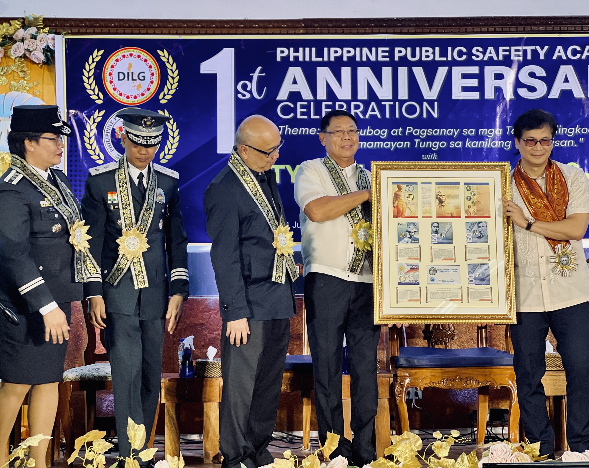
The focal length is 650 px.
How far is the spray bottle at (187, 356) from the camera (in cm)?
384.2
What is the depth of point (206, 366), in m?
3.77
